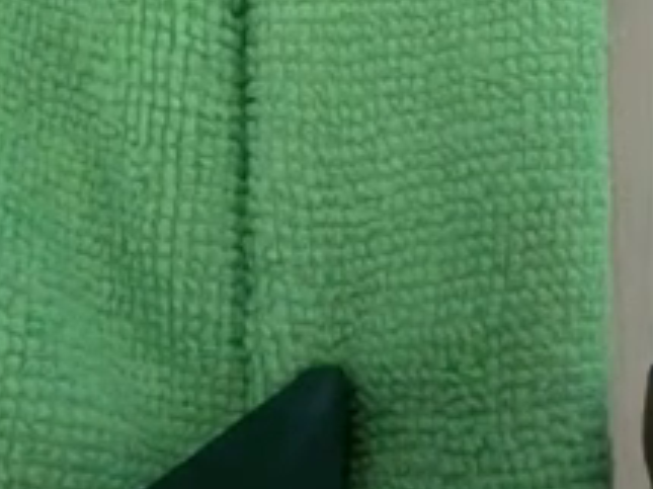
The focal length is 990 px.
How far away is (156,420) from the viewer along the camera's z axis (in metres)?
0.109

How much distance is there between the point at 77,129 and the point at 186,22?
17mm

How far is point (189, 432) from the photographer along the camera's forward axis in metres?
0.110

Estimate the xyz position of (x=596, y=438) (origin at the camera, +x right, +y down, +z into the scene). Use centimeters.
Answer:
(2.9, 2.1, 10.3)

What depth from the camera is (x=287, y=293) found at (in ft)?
0.364

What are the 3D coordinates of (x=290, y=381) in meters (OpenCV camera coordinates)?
(-0.004, 0.015, 0.110)

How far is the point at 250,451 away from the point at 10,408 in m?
0.034

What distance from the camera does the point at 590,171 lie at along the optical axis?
108 mm

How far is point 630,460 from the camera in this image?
0.118 metres

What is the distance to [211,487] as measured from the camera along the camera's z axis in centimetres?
7.6

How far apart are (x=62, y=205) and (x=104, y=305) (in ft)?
0.040

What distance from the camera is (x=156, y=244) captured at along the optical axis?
0.111m

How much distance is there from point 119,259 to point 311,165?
24 mm

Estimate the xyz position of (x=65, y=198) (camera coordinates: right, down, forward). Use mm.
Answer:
(-29, -5, 113)

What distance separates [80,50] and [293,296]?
3.7 centimetres

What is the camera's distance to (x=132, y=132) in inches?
4.44

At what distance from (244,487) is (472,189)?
0.047 m

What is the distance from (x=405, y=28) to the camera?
11.4cm
